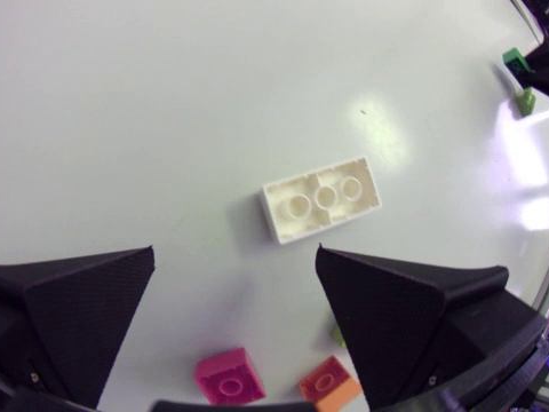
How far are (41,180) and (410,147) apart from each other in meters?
0.27

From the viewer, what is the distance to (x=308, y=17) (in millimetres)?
170

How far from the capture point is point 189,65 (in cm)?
15.1

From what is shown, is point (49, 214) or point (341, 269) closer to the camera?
point (341, 269)

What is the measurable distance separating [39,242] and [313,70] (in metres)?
0.23

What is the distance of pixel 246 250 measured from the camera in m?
0.15

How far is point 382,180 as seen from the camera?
0.551 feet

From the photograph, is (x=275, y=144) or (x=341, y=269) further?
(x=275, y=144)

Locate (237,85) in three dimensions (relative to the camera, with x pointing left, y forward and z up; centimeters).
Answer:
(2.2, 15.5, 7.8)

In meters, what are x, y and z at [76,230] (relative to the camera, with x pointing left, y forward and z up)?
(0.125, 0.130, -0.019)

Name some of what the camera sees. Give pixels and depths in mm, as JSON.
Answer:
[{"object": "table", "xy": [165, 103], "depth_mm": 146}]

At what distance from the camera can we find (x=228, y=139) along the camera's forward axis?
15.2 cm

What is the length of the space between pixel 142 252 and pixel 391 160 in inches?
6.49

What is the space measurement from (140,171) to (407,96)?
207mm

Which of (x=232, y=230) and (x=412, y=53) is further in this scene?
(x=412, y=53)

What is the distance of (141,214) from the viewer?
0.14 metres

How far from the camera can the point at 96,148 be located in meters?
0.14

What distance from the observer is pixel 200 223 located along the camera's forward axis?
0.477 ft
